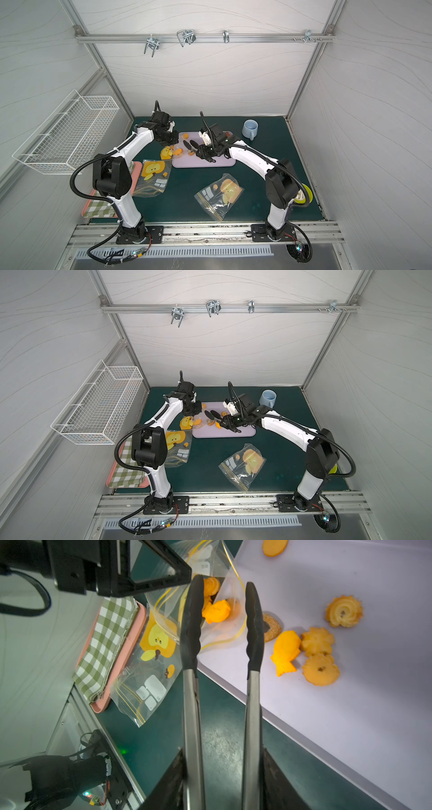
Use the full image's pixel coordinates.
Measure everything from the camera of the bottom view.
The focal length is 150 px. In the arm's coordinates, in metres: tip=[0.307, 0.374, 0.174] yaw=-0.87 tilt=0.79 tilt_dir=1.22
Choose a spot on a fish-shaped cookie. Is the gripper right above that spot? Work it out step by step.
Fish-shaped cookie: pixel (285, 651)
Spot straight below the gripper: (222, 758)
Gap right in the image ≈ 0.033 m
Gap up in the image ≈ 0.100 m
Image right, in the arm's axes = (cos(yaw), sin(yaw)) = (cos(-0.87), sin(-0.87)) = (0.645, -0.764)
Image up, in the arm's axes = (-sin(yaw), cos(yaw)) = (0.764, 0.645)
Move = gap right × image right + gap up × image up = 0.033 × (0.645, -0.764) + 0.100 × (0.764, 0.645) = (0.098, 0.039) m
Goal = tip + move = (0.307, 0.374) + (0.098, 0.039) = (0.405, 0.413) m
Distance to move = √(0.098² + 0.039²) = 0.105 m
Lined up (within 0.02 m)? 0.105 ≥ 0.02, so no
